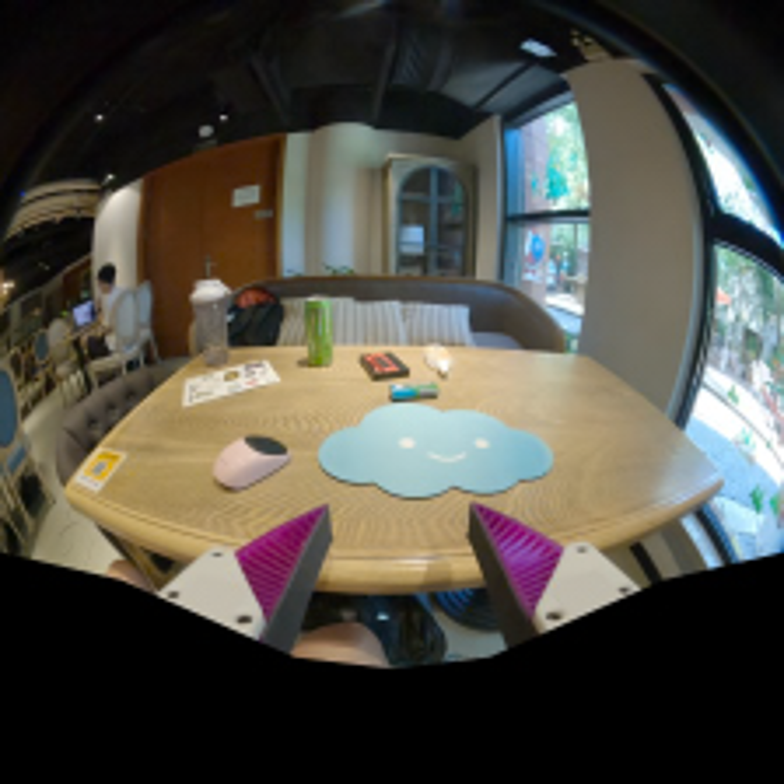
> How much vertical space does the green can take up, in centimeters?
~14.4 centimetres
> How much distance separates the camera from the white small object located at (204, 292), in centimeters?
~60.1 centimetres
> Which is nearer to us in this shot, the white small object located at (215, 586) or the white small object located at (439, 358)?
The white small object located at (215, 586)
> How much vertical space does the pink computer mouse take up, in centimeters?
~3.5 centimetres
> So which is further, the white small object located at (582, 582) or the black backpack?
The black backpack
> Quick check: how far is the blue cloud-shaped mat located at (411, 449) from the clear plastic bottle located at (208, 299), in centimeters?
~58.4 centimetres
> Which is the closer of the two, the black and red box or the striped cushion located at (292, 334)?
The black and red box
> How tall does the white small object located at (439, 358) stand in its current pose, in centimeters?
~1.8 centimetres
